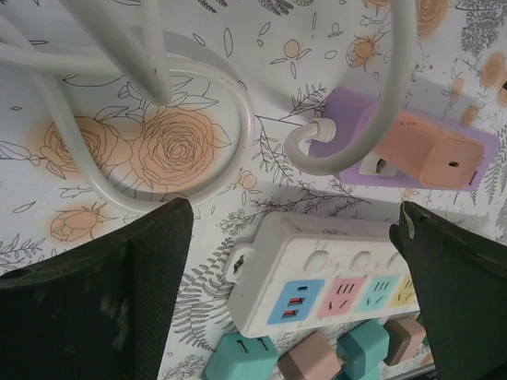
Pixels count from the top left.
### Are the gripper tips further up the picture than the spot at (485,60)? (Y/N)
N.

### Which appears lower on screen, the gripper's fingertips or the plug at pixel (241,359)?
The plug at pixel (241,359) is lower in the image.

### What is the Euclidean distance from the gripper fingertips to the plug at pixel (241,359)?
The plug at pixel (241,359) is 150mm away.

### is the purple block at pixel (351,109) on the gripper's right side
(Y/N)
Y

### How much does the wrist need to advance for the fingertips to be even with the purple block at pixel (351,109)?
Something like 68mm.

